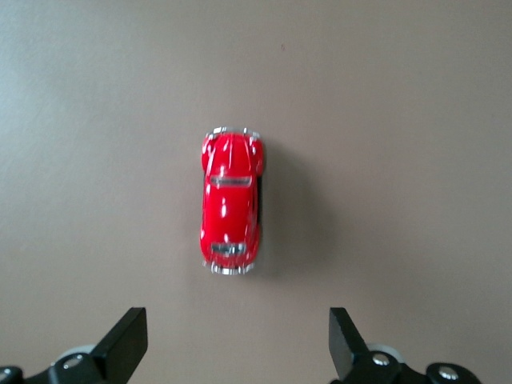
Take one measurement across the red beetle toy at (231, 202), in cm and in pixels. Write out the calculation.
Actual size ≈ 10.7 cm
Endpoints: (230, 274), (233, 130)
Size in the image = sqrt((233 - 230)^2 + (274 - 130)^2) = 144 px
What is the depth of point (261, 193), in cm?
25.2
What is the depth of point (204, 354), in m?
0.26
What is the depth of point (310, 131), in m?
0.26
